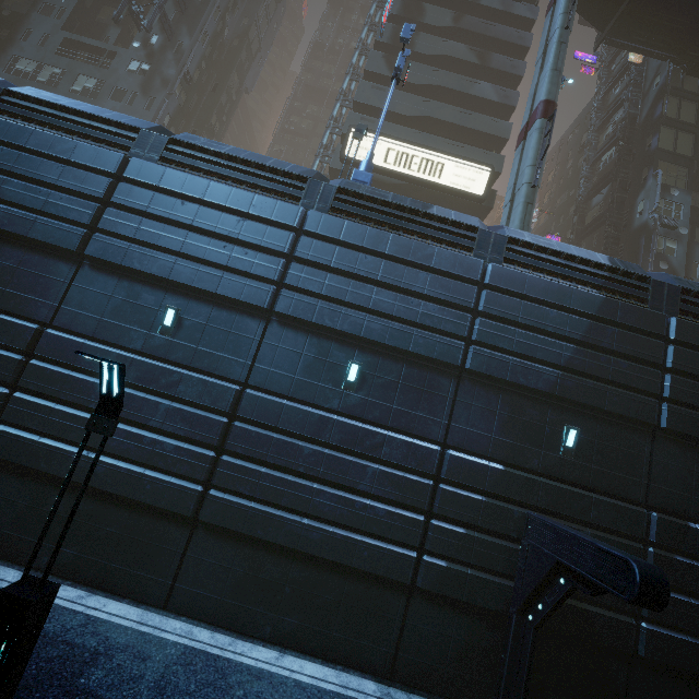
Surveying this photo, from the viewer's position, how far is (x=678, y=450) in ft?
34.0

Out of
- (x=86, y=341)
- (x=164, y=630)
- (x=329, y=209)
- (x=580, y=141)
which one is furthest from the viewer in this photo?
(x=580, y=141)

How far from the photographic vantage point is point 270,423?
9.75m

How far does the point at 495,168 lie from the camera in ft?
83.5

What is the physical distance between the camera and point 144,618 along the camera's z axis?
844 centimetres

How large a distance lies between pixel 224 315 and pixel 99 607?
7847mm

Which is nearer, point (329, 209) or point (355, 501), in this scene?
point (355, 501)

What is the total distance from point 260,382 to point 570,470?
9319 millimetres

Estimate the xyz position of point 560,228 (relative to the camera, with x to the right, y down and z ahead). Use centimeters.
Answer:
(2213, -1264, 3659)

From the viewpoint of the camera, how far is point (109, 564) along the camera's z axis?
9039 millimetres

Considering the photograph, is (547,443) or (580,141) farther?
(580,141)

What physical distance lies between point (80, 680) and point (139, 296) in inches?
347

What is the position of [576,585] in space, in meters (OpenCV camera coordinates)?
(4.85, 5.06, 7.48)

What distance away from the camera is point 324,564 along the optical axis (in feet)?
30.5

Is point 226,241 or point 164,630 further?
point 226,241

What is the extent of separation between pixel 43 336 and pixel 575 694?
56.3ft

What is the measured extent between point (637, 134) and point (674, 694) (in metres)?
36.1

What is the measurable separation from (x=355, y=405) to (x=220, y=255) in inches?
242

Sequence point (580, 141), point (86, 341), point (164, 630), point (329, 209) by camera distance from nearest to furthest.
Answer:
point (164, 630), point (86, 341), point (329, 209), point (580, 141)

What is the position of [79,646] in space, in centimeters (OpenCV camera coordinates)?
(-550, 604, 712)

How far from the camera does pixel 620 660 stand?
30.0ft

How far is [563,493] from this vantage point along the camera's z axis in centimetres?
973

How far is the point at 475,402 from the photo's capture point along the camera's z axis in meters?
10.4
